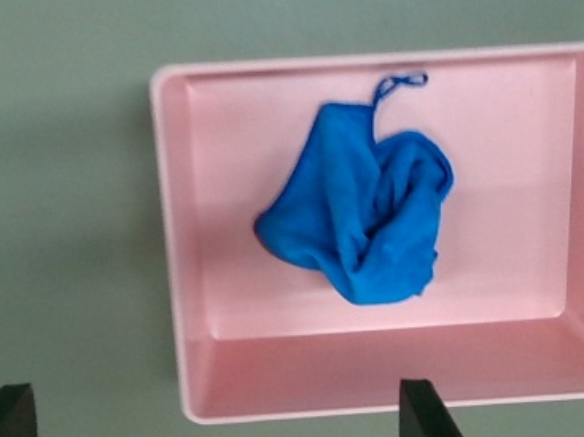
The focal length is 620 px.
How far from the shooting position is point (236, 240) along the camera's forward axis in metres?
0.498

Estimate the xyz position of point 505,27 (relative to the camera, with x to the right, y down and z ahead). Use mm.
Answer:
(161, -145, 464)

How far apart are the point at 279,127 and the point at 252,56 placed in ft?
0.192

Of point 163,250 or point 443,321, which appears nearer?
point 163,250

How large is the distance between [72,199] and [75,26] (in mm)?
134

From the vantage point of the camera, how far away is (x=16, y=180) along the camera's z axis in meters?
0.470

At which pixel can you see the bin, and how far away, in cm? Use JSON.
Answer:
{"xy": [223, 245], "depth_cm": 49.8}

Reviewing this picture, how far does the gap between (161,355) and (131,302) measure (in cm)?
5.3

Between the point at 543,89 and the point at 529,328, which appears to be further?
the point at 529,328

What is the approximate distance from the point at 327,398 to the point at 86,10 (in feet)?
1.090

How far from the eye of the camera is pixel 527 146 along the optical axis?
492 millimetres

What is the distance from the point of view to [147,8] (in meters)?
0.441

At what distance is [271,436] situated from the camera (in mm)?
552

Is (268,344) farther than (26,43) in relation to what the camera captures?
Yes

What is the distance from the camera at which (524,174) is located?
0.498 m

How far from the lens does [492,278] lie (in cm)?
52.3

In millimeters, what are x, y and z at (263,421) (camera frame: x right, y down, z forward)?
(-26, 175, 548)

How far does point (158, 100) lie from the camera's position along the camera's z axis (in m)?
0.366
